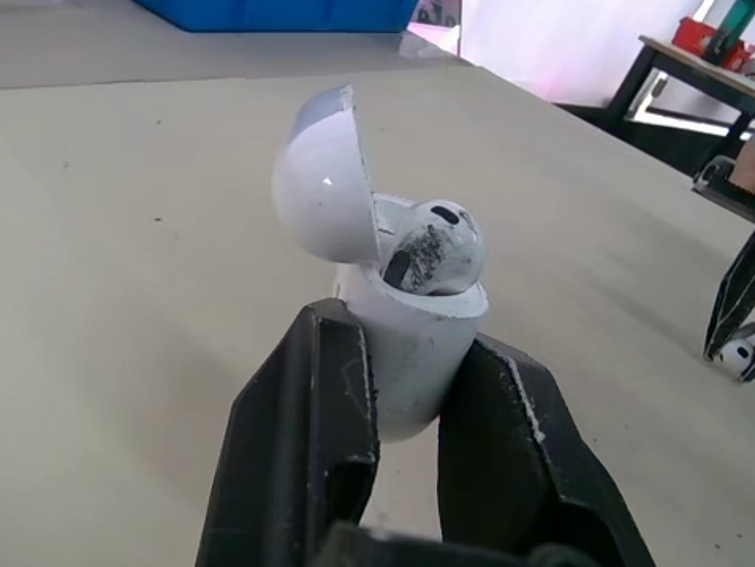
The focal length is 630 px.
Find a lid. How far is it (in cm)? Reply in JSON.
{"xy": [323, 200], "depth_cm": 7.4}
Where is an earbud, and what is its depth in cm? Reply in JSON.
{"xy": [436, 255], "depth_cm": 8.1}
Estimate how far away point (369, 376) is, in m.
0.074
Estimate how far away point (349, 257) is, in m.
0.080
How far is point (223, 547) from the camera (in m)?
0.060
